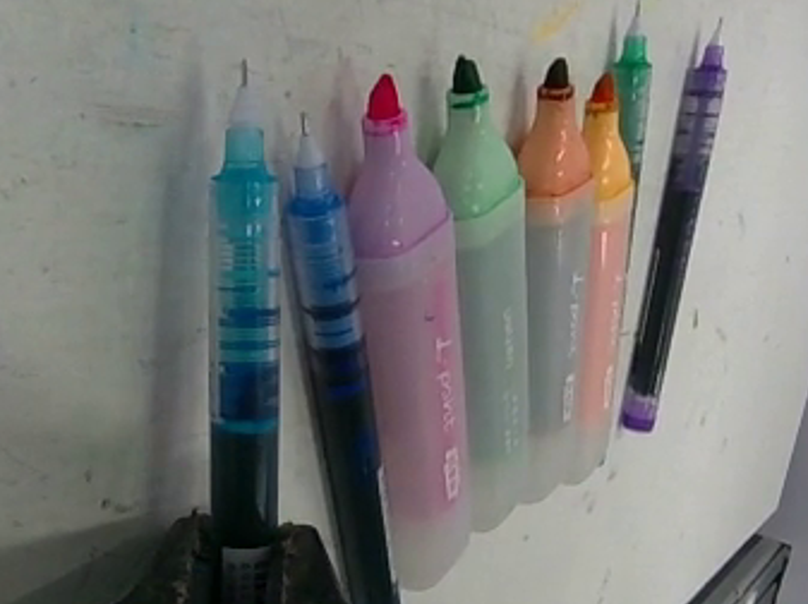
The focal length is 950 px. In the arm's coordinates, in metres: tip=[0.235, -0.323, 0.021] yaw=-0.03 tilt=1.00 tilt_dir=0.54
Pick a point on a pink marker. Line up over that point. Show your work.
Pink marker: pixel (401, 219)
Where the gripper would land: (209, 527)
Error right in the image ≈ 0.034 m
Error up in the image ≈ 0.047 m
Image right, in the arm's axes = (cos(yaw), sin(yaw)) = (cos(-0.03), sin(-0.03)) = (1.000, -0.030)
Image up, in the arm's axes = (-sin(yaw), cos(yaw)) = (0.030, 1.000)
Move = error right × image right + error up × image up = 0.034 × (1.000, -0.030) + 0.047 × (0.030, 1.000) = (0.035, 0.046) m
Goal = tip + move = (0.235, -0.323) + (0.035, 0.046) = (0.270, -0.277) m
Length of the move = √(0.035² + 0.046²) = 0.058 m
Lined up to begin with (within 0.02 m)? 0.058 ≥ 0.02, so no
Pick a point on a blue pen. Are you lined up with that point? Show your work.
Blue pen: pixel (245, 260)
Where the gripper would land: (209, 527)
Error right in the image ≈ -0.004 m
Error up in the image ≈ 0.047 m
Image right, in the arm's axes = (cos(yaw), sin(yaw)) = (cos(-0.03), sin(-0.03)) = (1.000, -0.030)
Image up, in the arm's axes = (-sin(yaw), cos(yaw)) = (0.030, 1.000)
Move = error right × image right + error up × image up = -0.004 × (1.000, -0.030) + 0.047 × (0.030, 1.000) = (-0.003, 0.047) m
Goal = tip + move = (0.235, -0.323) + (-0.003, 0.047) = (0.232, -0.276) m
Length of the move = √((-0.003)² + 0.047²) = 0.047 m
Lined up (within 0.02 m)? 0.047 ≥ 0.02, so no
